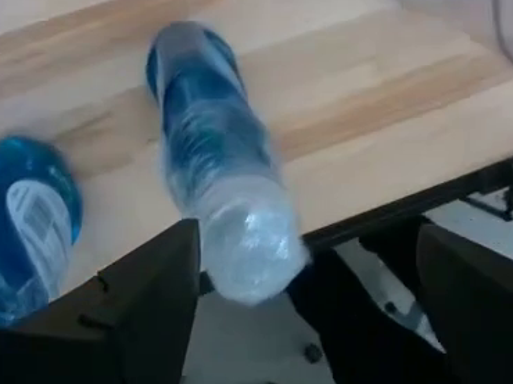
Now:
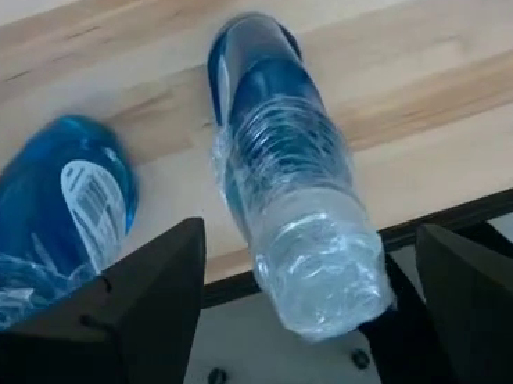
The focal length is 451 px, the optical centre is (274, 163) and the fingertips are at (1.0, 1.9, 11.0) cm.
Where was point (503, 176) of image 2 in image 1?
[420, 178]
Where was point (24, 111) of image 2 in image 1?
out of view
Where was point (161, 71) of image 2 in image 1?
[102, 92]
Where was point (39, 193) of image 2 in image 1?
out of view
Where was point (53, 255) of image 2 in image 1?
[3, 271]
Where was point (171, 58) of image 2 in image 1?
[111, 80]
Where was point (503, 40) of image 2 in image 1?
[412, 61]
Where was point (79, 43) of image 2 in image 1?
[21, 68]
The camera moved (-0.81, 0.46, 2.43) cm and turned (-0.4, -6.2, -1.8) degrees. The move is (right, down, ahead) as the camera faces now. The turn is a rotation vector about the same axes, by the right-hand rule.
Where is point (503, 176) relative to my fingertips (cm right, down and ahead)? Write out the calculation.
Match in image 1: (420, 178)
Lens distortion: small, but the point shifts too little to triangulate reliably
Depth ≈ 30.5 cm
Right of the camera ≈ 15.7 cm
Down from the camera ≈ 0.9 cm
From the fingertips = (right, down, depth) - fingertips = (15.7, 0.9, 30.5) - (1.0, 1.9, 11.0) = (14.7, -1.0, 19.5) cm
Between the fingers? no
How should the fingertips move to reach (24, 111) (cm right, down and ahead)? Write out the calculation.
Match in image 1: out of view, so can't triangulate
Depth ≈ 24.4 cm
Right of the camera ≈ -13.7 cm
Down from the camera ≈ -2.8 cm
From the fingertips = (right, down, depth) - fingertips = (-13.7, -2.8, 24.4) - (1.0, 1.9, 11.0) = (-14.7, -4.7, 13.4) cm
Between the fingers? no
